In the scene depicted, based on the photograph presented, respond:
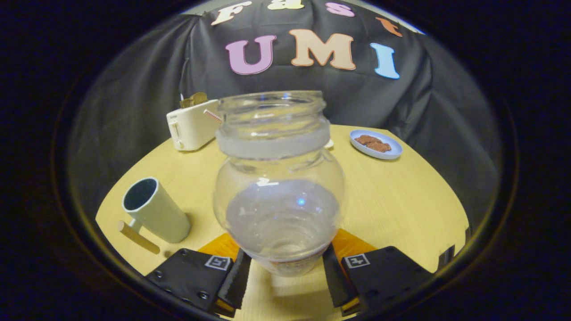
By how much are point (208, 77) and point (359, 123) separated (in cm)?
100.6

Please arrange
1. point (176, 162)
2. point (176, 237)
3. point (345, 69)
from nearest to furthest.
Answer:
1. point (176, 237)
2. point (176, 162)
3. point (345, 69)

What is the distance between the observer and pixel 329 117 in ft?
2.385

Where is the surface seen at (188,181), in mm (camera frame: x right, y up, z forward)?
(-236, -41, 282)

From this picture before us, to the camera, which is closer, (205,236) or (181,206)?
(205,236)

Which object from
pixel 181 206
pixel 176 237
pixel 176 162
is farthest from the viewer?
pixel 176 162

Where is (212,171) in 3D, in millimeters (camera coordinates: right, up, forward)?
(-186, -14, 321)

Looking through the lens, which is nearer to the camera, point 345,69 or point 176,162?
point 176,162

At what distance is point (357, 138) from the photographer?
45.3 cm

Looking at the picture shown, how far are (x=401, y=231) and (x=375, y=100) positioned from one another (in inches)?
29.17

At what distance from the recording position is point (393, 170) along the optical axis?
0.323 metres

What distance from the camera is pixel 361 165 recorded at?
0.345 meters

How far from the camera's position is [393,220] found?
18.9 cm

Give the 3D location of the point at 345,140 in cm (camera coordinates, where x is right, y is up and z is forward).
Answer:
(20.1, 10.5, 48.9)

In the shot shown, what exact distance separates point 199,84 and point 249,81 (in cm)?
41.0

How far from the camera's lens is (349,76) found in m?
0.570

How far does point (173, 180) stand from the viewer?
28.2 centimetres

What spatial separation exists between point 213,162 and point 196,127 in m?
0.169

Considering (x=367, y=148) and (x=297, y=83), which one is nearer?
(x=367, y=148)

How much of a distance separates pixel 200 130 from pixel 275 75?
0.524m

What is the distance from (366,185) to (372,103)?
62.0 cm

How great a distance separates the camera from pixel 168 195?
0.150 m

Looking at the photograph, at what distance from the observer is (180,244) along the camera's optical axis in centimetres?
14.2
